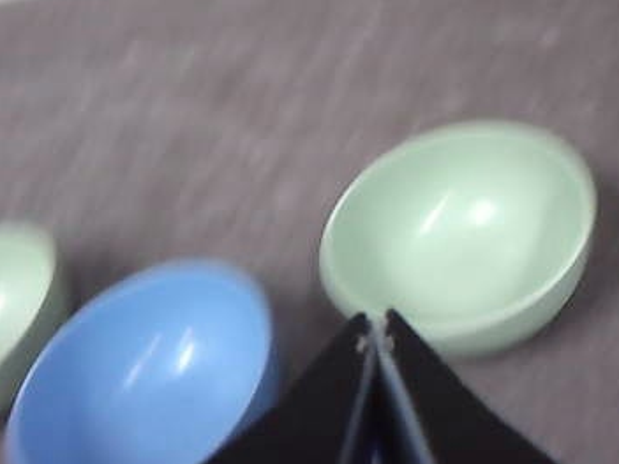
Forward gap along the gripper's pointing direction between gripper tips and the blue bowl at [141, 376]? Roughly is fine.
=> 25 centimetres.
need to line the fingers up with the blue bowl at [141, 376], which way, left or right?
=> Left.
